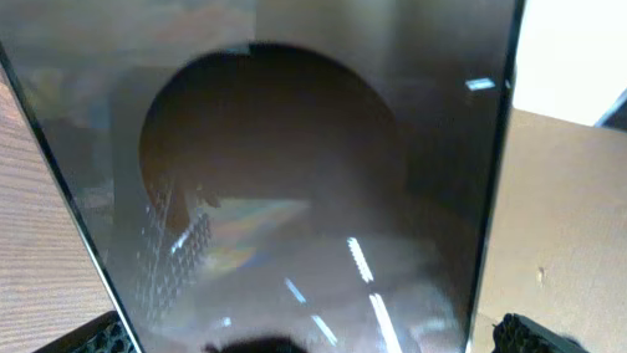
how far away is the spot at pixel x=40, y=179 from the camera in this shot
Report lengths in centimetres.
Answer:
Somewhere near 24.6 centimetres.
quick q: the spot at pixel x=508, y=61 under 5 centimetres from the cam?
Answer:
no
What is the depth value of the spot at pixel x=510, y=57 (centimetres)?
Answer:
7.7 centimetres, roughly.
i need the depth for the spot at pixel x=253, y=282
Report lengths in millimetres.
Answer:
89 millimetres, roughly.
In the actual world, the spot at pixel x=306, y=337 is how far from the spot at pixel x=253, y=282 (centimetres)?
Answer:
My estimate is 1.8 centimetres.
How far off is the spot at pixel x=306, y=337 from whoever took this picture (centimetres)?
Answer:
It's 9.2 centimetres away.
